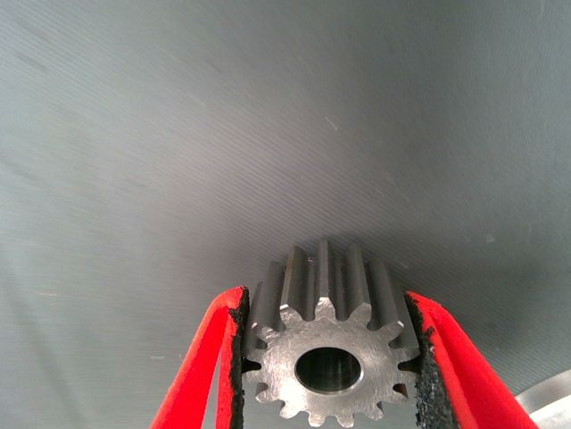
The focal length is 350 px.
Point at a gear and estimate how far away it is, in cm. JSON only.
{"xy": [330, 337], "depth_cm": 7.5}
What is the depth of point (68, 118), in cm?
9.1
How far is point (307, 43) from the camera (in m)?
0.080
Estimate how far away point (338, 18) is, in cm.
7.7
